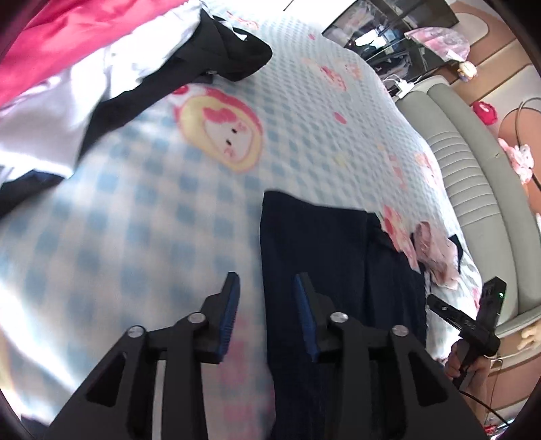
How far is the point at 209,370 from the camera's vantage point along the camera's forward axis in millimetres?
99

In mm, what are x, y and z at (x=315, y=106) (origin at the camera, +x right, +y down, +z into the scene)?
(97, -227, 346)

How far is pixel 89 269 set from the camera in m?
0.082

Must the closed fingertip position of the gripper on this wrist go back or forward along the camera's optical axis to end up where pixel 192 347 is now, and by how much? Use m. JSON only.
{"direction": "back", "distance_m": 0.071}

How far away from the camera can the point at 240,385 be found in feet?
0.348

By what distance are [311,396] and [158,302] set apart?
0.134 metres

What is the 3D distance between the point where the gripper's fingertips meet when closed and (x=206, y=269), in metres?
0.038

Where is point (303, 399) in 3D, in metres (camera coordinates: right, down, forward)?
(0.029, 0.134, 0.116)

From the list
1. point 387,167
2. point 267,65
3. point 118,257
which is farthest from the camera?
point 387,167

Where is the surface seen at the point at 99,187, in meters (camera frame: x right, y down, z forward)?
(-0.108, -0.024, 0.103)

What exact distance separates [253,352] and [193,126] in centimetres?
19.2

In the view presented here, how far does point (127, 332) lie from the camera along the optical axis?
0.201 ft

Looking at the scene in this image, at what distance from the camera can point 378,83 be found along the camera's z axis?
743 mm

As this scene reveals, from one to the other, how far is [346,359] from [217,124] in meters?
0.211

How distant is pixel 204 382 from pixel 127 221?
107 mm

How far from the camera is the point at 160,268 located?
0.358ft

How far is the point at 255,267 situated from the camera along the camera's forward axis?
0.149 m

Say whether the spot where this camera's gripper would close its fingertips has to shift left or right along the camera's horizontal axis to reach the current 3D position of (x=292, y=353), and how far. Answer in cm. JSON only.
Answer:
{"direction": "right", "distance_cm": 2.1}

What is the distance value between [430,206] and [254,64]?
2.025 ft

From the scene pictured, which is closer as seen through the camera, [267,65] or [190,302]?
[190,302]

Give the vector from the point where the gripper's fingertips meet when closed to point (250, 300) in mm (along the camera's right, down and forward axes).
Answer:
(-10, 17, 6)

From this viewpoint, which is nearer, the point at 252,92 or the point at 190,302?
the point at 190,302

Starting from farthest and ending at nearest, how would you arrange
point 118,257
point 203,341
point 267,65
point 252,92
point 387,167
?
point 387,167, point 267,65, point 252,92, point 118,257, point 203,341

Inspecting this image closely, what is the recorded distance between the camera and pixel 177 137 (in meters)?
0.156

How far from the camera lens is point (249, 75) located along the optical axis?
9.87 inches

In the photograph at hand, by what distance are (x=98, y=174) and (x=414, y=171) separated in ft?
2.462
